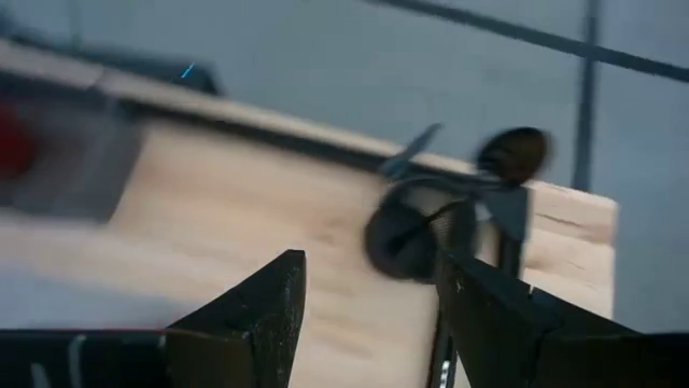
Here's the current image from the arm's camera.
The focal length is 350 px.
**Question:** What distance separates the spot at pixel [248, 38] from the camera?
[1] 139.7 cm
[2] 300.4 cm
**Answer:** 1

**Question:** What's the depth to the spot at pixel [637, 73]?
[1] 25.7 cm
[2] 46.9 cm
[3] 155.6 cm
[4] 85.4 cm
**Answer:** 3

**Question:** For this image, is the spot at pixel [156, 248] less than 30 cm away from the camera?
[1] No
[2] Yes
**Answer:** 1

**Question:** Please give distance of the spot at pixel [135, 162] from the spot at pixel [391, 210].
[1] 62.2 cm
[2] 28.9 cm
**Answer:** 2

